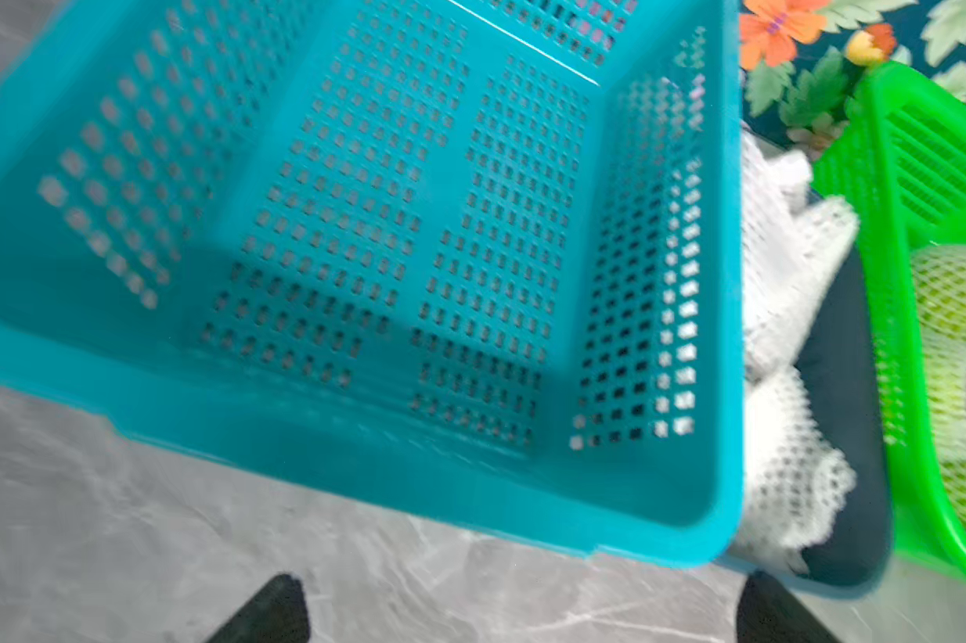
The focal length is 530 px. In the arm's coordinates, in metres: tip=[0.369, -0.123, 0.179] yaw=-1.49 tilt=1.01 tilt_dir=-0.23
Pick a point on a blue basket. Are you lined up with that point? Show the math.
Blue basket: pixel (330, 215)
Going straight down, the gripper lands at: (370, 594)
Gap right in the image: about -0.044 m
Gap up in the image: about 0.166 m
Image right, in the arm's axes = (cos(yaw), sin(yaw)) = (cos(-1.49), sin(-1.49)) = (0.081, -0.997)
Image up, in the arm's axes = (-sin(yaw), cos(yaw)) = (0.997, 0.081)
Move = gap right * image right + gap up * image up = -0.044 * (0.081, -0.997) + 0.166 * (0.997, 0.081) = (0.162, 0.057) m
Goal = tip + move = (0.369, -0.123) + (0.162, 0.057) = (0.531, -0.066) m
Distance to move = sqrt(0.162^2 + 0.057^2) = 0.172 m
Lined up (within 0.02 m)? 0.172 >= 0.02, so no
